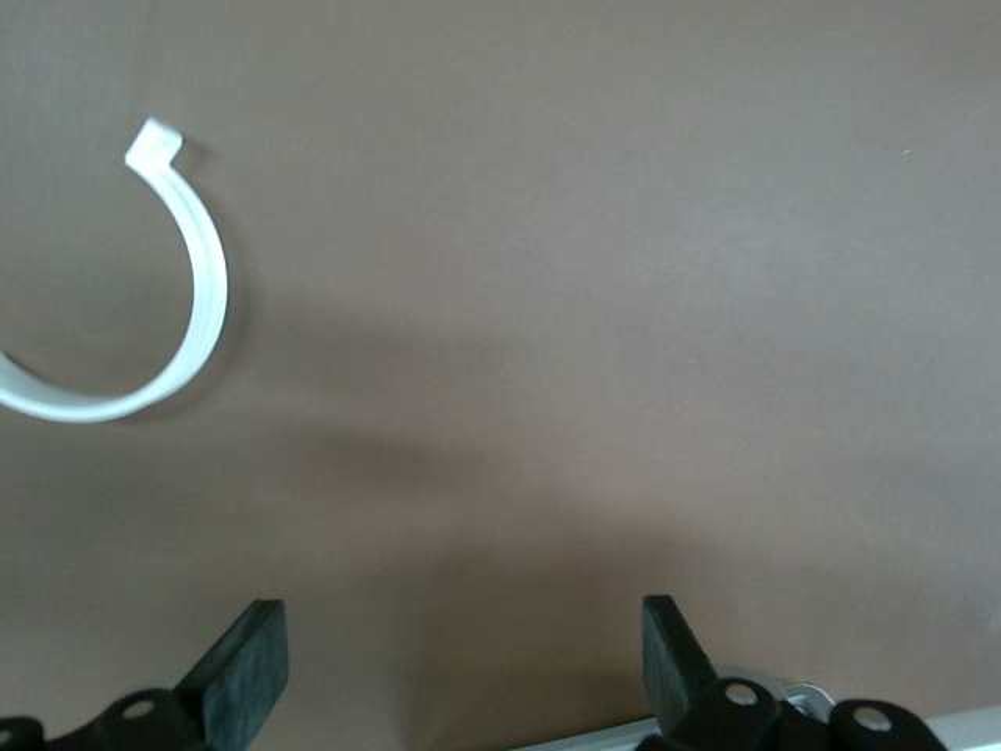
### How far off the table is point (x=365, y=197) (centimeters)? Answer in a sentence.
It's 0.0 cm up.

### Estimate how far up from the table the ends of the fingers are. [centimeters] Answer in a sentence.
I'd estimate 20.3 cm.

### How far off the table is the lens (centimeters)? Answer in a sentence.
The camera is at 35.3 cm.

